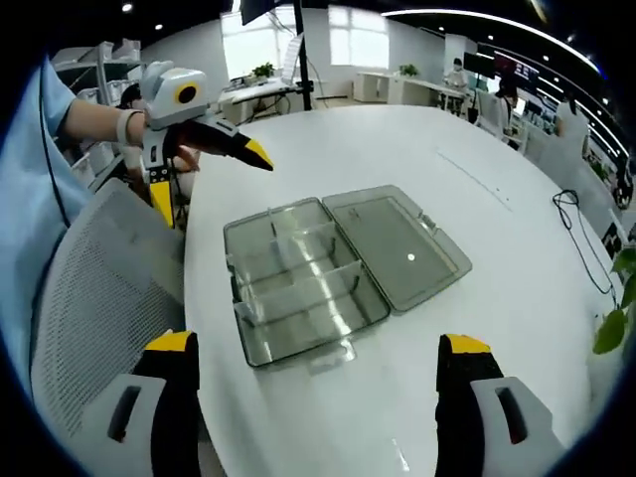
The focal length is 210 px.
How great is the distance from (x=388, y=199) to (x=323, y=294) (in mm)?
158

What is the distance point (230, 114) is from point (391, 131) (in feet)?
8.93

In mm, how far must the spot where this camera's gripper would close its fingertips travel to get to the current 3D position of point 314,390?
69

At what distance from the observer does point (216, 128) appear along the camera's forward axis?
0.21 meters

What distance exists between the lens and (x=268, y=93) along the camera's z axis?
0.66 m

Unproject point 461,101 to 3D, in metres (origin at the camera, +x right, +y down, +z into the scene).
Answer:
(2.631, -2.611, 2.531)

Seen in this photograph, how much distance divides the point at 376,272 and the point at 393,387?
0.361ft

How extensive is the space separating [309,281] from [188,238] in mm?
229

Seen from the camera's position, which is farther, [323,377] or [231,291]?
[231,291]

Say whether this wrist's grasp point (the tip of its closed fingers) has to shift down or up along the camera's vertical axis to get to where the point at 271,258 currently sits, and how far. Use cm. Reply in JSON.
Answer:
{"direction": "up", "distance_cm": 4.4}

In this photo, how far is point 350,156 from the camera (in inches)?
16.21

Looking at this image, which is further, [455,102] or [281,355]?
[455,102]

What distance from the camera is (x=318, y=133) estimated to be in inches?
20.28

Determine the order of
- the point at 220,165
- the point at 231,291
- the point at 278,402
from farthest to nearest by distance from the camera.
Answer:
1. the point at 220,165
2. the point at 231,291
3. the point at 278,402

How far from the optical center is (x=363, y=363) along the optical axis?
0.16 metres

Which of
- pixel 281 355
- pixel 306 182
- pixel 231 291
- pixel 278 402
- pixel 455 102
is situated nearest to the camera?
pixel 278 402

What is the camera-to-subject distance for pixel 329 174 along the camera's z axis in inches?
14.37

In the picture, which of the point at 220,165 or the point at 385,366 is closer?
the point at 385,366

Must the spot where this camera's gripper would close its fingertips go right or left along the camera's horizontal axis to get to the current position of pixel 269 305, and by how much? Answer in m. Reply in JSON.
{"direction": "left", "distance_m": 0.046}

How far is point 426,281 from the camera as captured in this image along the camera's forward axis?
0.601 ft

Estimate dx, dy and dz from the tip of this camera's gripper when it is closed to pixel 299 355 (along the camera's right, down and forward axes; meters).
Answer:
(-0.017, 0.016, 0.006)

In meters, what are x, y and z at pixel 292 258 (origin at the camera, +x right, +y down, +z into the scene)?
(-0.030, 0.018, 0.242)

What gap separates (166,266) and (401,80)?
3.97m

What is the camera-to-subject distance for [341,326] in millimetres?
187

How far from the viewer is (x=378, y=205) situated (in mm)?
262

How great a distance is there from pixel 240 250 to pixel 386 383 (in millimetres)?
211

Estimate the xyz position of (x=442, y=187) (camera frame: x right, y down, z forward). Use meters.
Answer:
(0.229, -0.104, 0.331)
